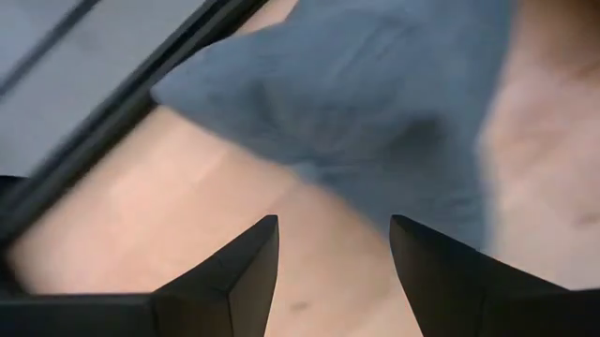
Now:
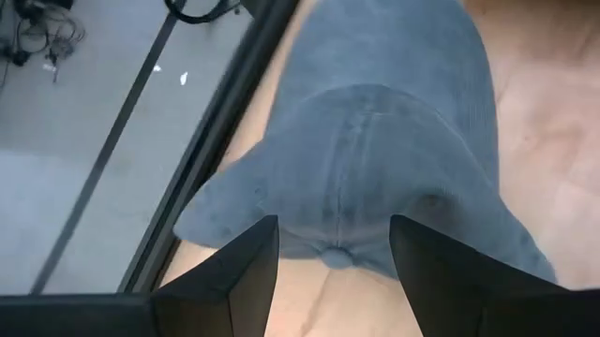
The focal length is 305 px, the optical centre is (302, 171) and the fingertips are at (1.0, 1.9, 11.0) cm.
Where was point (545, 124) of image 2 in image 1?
[529, 124]
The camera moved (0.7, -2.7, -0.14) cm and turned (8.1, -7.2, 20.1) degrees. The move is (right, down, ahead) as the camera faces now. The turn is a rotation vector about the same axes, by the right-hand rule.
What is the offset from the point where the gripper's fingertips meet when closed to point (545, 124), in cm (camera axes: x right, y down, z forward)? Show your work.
Match in image 1: (529, 124)
Lens distortion: small
Without the rotation = (529, 124) rotated by (-8.1, 7.2, -20.1) degrees = (560, 77)
Shift in y = 77 - 124 = -47 px
Pixels from centre = 77 - 171 = -94 px
Depth = (focal length * move down - pixels from centre * move ahead) / shift = (305 * (-2.7) - (-94) * (-0.14)) / (-47) = (-823.5 - 13.16) / (-47) = -836.66 / (-47) = 17.8 cm
Right of the camera ≈ 14.4 cm
Down from the camera ≈ -2.8 cm
From the fingertips = (right, down, depth) - fingertips = (14.4, -2.8, 17.8) - (1.0, 1.9, 11.0) = (13.4, -4.7, 6.8) cm
Between the fingers? no
